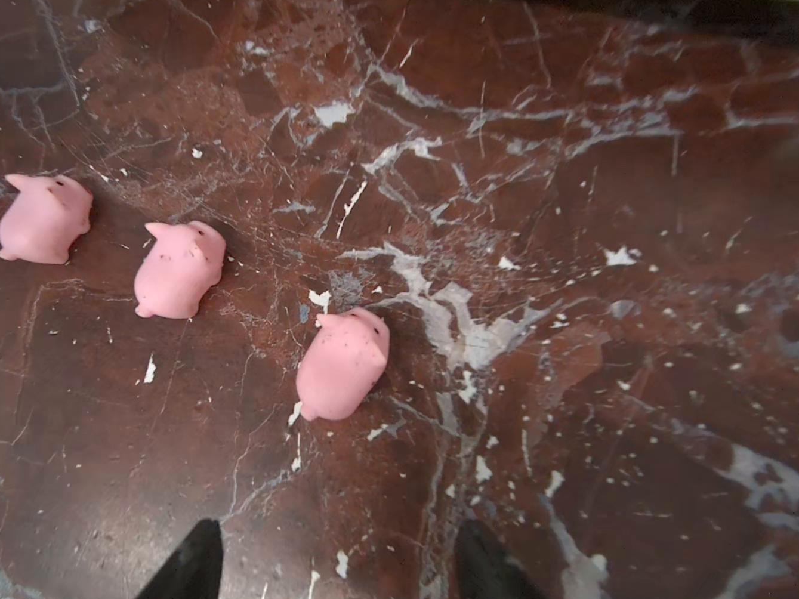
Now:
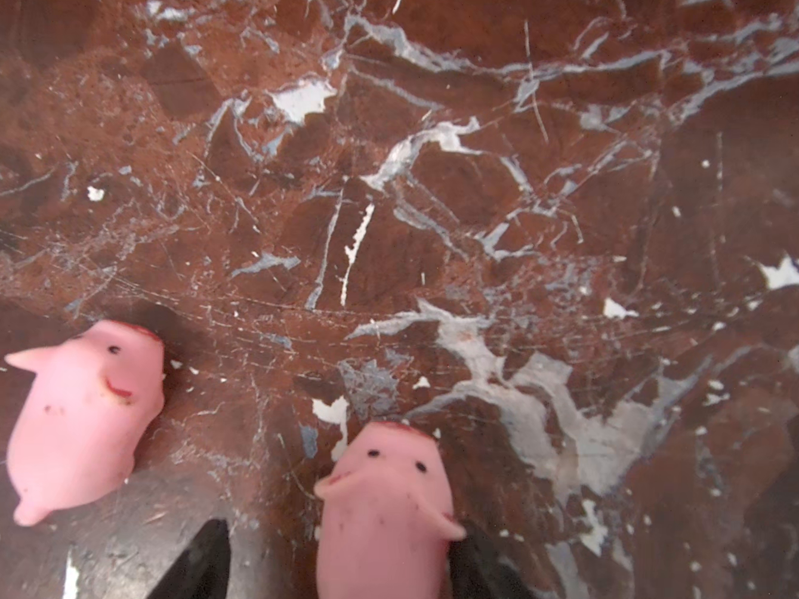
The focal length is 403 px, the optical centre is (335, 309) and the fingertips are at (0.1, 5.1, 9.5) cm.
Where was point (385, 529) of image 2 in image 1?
[346, 350]
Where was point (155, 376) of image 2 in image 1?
[220, 256]
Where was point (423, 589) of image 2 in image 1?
[359, 389]
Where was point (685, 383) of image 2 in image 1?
[542, 313]
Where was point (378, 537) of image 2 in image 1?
[340, 353]
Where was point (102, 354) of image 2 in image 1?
[195, 233]
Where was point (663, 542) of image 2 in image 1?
[508, 402]
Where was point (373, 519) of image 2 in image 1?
[341, 344]
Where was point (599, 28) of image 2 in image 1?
[531, 91]
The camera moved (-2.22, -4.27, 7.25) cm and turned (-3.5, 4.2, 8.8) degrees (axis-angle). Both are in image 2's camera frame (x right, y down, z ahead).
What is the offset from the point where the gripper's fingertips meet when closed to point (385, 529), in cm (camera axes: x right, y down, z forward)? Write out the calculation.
In image 1: (346, 350)
Lens distortion: small
Without the rotation = (346, 350) rotated by (3.5, -4.2, -8.8) degrees = (321, 325)
Disparity in y = 325 − 529 = -204 px
Pixels from centre = 325 − 309 = 16 px
Depth = (focal length × move down − pixels from centre × move ahead) / disparity = (403 × (-4.27) − 16 × 7.25) / (-204) = (-1720.81 − 116) / (-204) = -1836.81 / (-204) = 9.0 cm
Right of the camera ≈ 1.1 cm
Down from the camera ≈ 4.6 cm
From the fingertips = (right, down, depth) − fingertips = (1.1, 4.6, 9.0) − (0.1, 5.1, 9.5) = (1.0, -0.5, -0.5) cm
Between the fingers? yes
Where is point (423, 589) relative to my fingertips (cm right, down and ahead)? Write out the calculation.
In image 1: (359, 389)
Lens distortion: small
Without the rotation = (359, 389) rotated by (3.5, -4.2, -8.8) degrees = (339, 361)
Disparity in y = 361 − 589 = -228 px
Pixels from centre = 361 − 309 = 52 px
Depth = (focal length × move down − pixels from centre × move ahead) / disparity = (403 × (-4.27) − 52 × 7.25) / (-228) = (-1720.81 − 377) / (-228) = -2097.81 / (-228) = 9.2 cm
Right of the camera ≈ 2.0 cm
Down from the camera ≈ 6.0 cm
From the fingertips = (right, down, depth) − fingertips = (2.0, 6.0, 9.2) − (0.1, 5.1, 9.5) = (1.9, 0.9, -0.3) cm
Between the fingers? yes
